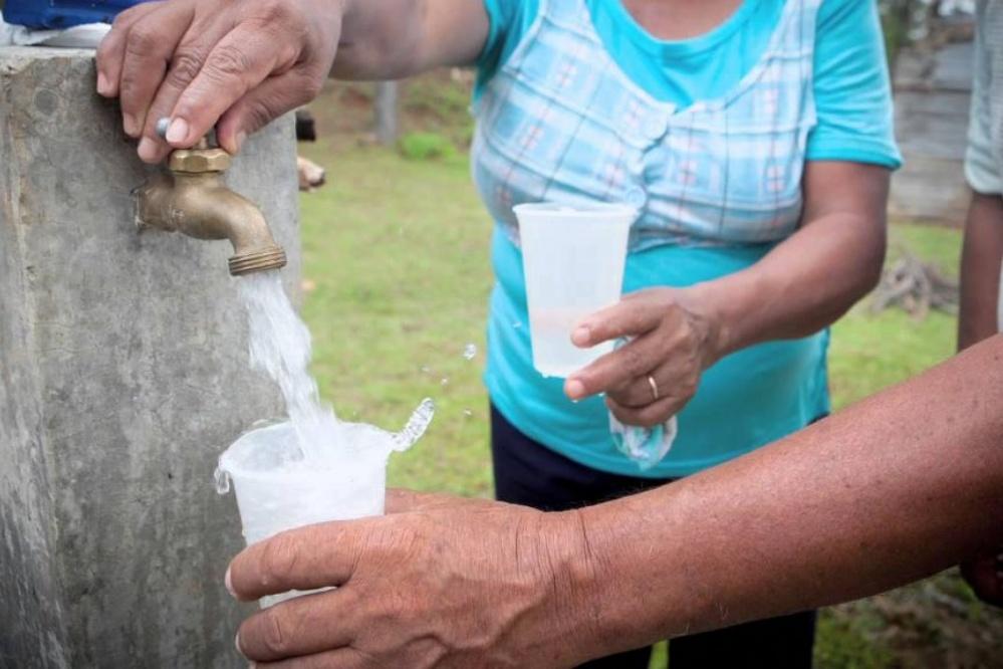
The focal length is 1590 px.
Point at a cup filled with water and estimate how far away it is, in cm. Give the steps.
Location: (310, 478)
Edge pixels: (220, 492), (427, 426)
Apparent span = √((427 − 220)² + (492 − 426)²) = 217 px
True span ≈ 10.5 cm
Depth = focal length × true span / apparent span = 1590 × 10.5 / 217 = 76.9 cm
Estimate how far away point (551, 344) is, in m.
0.97
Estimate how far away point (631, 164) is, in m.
1.03
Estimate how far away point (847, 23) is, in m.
1.05
